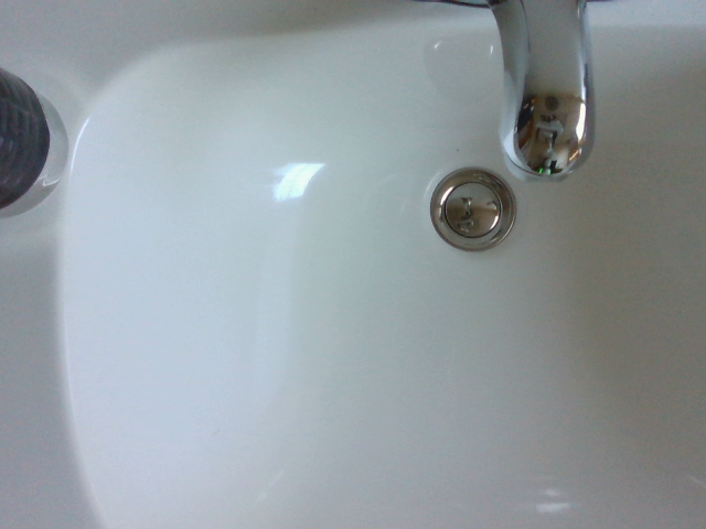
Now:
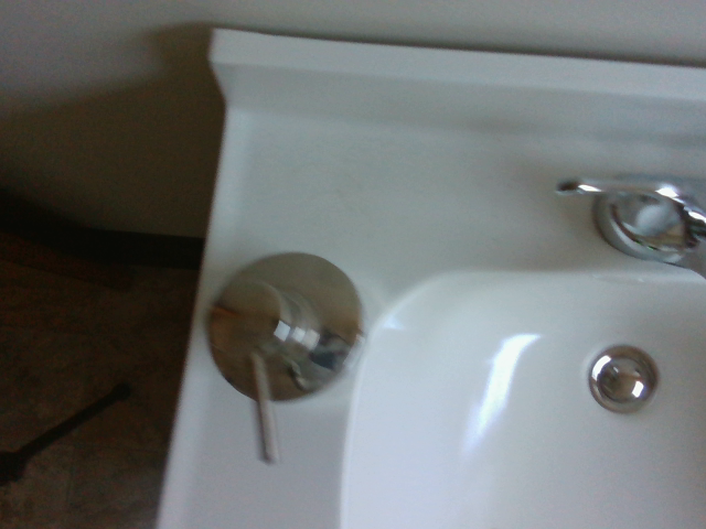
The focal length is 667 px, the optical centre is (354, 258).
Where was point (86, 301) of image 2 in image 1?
out of view
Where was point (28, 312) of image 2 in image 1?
out of view
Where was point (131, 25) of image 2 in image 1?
out of view
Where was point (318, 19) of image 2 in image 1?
out of view
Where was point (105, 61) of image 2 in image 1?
out of view
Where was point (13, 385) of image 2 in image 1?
out of view
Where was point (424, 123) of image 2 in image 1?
out of view
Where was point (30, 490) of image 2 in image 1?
out of view
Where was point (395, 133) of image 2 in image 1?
out of view
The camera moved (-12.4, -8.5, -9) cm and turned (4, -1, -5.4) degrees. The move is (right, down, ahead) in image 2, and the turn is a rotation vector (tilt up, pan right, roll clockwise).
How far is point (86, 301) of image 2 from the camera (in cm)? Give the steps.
Same point in image 1: out of view, so can't triangulate
Depth by eye ≈ 132.8 cm
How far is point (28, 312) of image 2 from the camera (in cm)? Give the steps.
Same point in image 1: out of view, so can't triangulate
Depth by eye ≈ 133.1 cm
